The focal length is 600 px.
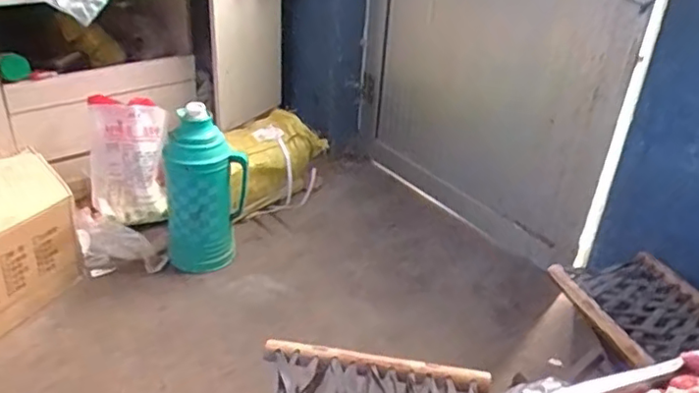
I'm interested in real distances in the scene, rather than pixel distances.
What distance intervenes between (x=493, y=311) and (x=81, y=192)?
3.231 ft

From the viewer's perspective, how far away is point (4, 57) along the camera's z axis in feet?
4.199

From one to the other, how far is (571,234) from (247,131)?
31.68 inches

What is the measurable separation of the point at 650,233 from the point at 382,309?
1.774 feet

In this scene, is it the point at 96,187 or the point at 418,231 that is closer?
the point at 96,187

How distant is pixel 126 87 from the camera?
1.393m

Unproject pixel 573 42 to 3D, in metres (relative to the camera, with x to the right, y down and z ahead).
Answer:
(0.473, -0.324, 1.272)

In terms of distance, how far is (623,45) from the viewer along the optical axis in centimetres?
115.7

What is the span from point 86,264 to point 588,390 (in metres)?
1.140

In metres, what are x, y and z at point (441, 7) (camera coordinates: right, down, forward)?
(0.253, -0.521, 1.662)

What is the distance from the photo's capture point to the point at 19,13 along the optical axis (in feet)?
5.238

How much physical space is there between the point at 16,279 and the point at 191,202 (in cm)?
34.5

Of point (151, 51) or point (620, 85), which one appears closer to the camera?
point (620, 85)

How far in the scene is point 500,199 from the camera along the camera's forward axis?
60.33 inches

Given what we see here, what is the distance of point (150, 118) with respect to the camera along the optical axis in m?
1.396

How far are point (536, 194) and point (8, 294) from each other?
3.731 feet

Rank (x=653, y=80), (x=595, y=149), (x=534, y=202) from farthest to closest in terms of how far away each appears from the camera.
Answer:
(x=534, y=202), (x=595, y=149), (x=653, y=80)

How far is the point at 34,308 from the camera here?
45.87 inches

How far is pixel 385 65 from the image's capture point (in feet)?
5.782

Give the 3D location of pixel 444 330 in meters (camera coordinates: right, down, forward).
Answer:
(0.197, 0.278, 1.252)

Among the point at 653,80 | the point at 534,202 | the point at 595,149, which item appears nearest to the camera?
the point at 653,80

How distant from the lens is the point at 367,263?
4.702ft

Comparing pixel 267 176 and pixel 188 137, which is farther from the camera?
pixel 267 176
